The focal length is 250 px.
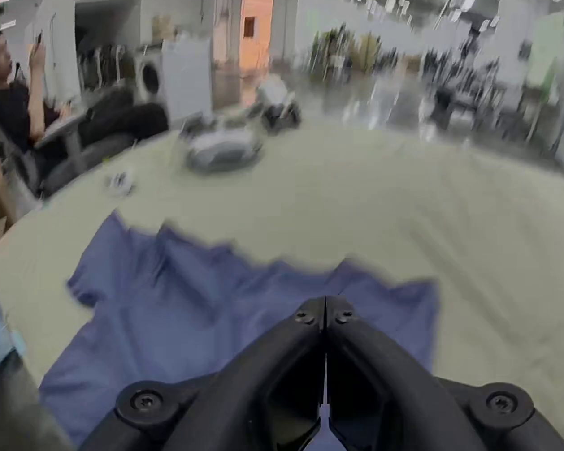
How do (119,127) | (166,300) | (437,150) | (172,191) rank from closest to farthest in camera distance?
(166,300) < (172,191) < (437,150) < (119,127)

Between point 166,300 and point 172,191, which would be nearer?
point 166,300

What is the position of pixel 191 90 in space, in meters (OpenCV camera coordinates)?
(-0.906, -1.226, 2.095)

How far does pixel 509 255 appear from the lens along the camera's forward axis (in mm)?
325

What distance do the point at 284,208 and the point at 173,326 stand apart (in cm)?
26.9

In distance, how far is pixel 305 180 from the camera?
527 millimetres

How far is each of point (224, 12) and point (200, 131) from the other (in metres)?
7.545

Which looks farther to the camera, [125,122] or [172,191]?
[125,122]

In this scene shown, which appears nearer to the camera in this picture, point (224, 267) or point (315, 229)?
point (224, 267)

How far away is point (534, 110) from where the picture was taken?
2252 millimetres

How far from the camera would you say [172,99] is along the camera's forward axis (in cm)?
197.2

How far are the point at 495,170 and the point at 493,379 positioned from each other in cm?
67.1

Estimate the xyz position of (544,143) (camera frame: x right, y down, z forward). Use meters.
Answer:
(3.715, -1.026, 2.120)

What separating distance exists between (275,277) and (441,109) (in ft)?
13.190

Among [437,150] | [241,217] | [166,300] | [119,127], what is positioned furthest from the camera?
[119,127]

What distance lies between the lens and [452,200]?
460mm

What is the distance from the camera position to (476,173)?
0.566 metres

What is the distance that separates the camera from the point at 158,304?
0.297m

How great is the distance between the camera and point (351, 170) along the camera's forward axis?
562 millimetres

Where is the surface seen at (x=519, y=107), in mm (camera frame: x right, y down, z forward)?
(4037, -1908, 2671)

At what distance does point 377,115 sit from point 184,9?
20.796 ft

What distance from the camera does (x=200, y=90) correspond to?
218.4 centimetres

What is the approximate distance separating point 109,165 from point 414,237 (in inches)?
30.07
